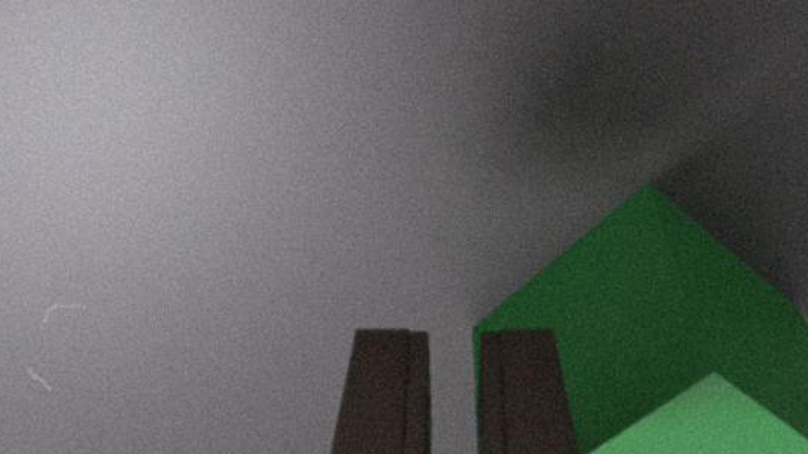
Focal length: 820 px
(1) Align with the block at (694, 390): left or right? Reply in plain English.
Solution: My answer: right.
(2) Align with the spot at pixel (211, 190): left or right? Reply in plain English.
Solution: My answer: left.
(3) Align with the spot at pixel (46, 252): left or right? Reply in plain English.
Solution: My answer: left.
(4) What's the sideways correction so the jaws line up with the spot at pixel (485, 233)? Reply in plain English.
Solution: Close to 0.5 cm right.
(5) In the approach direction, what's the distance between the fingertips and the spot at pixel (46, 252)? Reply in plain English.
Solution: That'd be 3.2 cm.
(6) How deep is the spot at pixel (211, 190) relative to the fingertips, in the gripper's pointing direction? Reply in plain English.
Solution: Still 3.3 cm.
